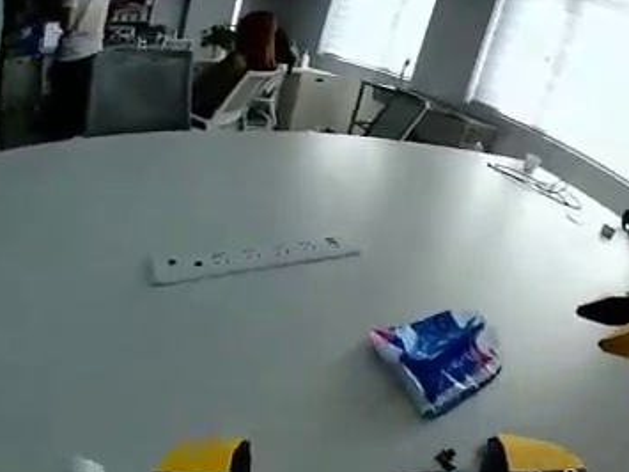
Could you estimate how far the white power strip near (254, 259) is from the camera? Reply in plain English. The camera is separated from the white power strip near (254, 259) by 46.9 cm.
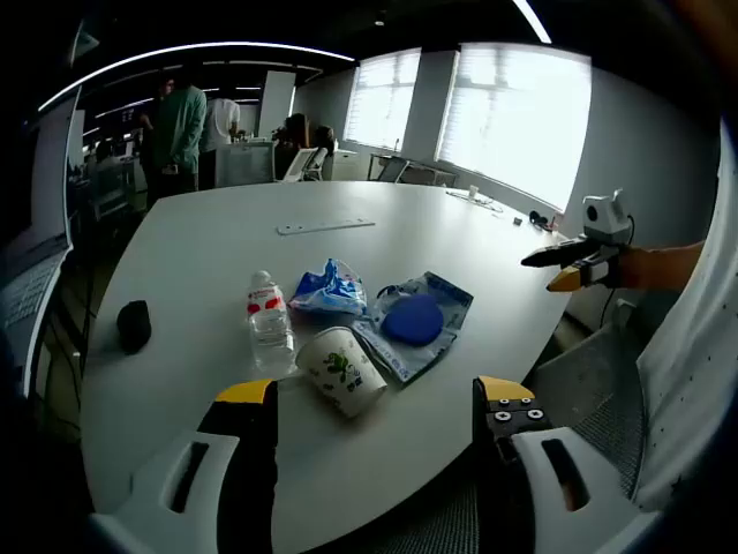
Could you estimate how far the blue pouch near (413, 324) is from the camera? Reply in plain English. The camera is separated from the blue pouch near (413, 324) by 34.3 cm.
